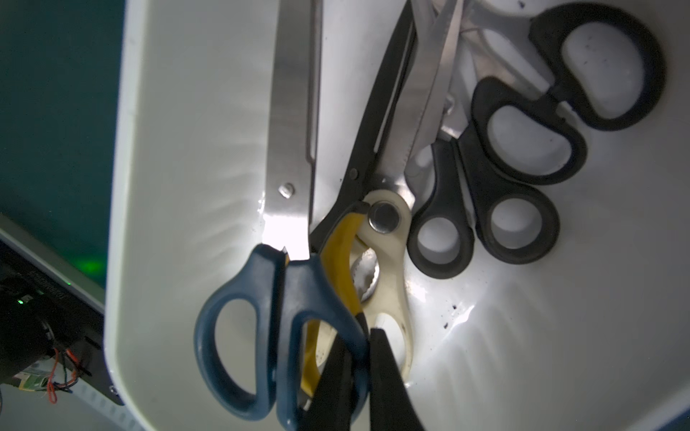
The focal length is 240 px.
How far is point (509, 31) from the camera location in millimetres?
94

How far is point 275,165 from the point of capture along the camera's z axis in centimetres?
8.1

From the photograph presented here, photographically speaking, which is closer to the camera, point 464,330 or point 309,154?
point 309,154

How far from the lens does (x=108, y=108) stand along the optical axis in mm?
145

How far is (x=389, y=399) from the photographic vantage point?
0.205ft

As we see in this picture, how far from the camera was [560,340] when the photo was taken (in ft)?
0.31

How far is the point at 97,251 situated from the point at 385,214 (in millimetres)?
216

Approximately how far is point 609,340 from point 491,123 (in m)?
0.08

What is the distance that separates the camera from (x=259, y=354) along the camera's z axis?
83 millimetres

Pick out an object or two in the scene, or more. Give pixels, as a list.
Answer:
- storage box (168, 149)

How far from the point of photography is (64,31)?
0.14 metres

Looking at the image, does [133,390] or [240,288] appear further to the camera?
[133,390]

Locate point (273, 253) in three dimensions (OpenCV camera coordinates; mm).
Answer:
(-25, 13, 83)

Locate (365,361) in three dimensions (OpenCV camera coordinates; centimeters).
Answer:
(0.7, 4.7, 8.2)

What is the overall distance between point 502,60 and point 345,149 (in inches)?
2.87

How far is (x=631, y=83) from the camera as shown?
0.09m

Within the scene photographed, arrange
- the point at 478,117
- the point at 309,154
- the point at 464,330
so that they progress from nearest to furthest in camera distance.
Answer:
the point at 309,154 → the point at 478,117 → the point at 464,330

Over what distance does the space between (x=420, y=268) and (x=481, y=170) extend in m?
0.05
